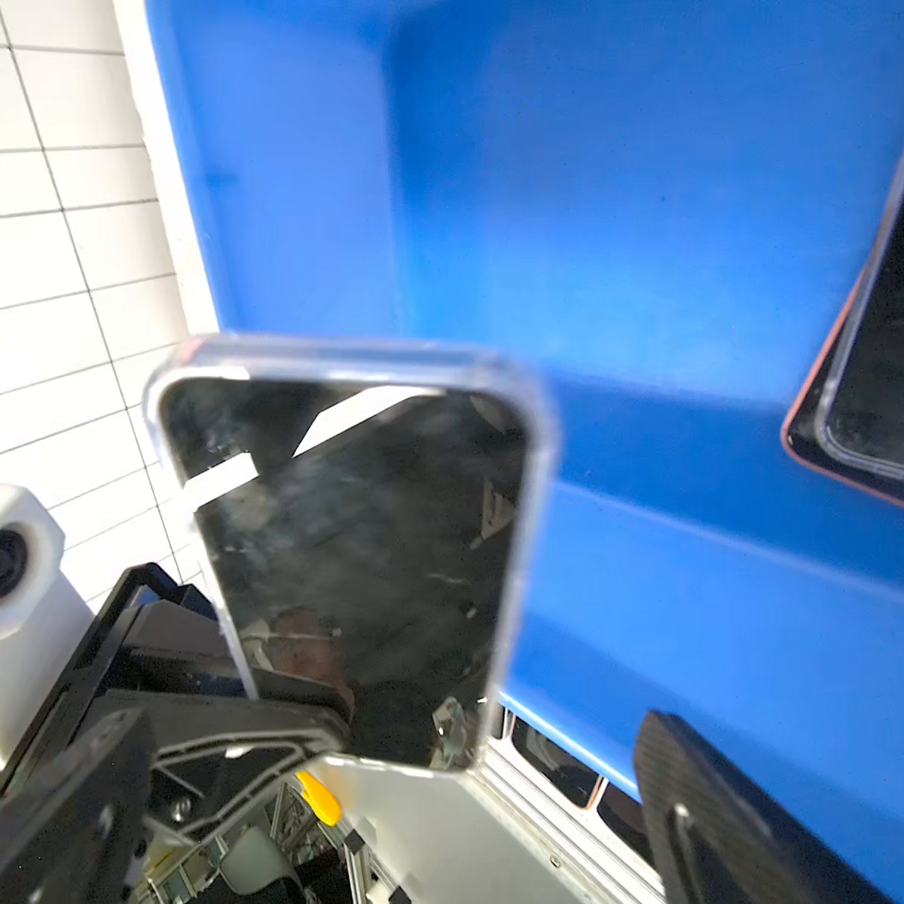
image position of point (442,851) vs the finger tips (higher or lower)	lower
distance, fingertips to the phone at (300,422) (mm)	59
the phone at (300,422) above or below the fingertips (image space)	above
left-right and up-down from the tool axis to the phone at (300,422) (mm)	left: 18, up: 52
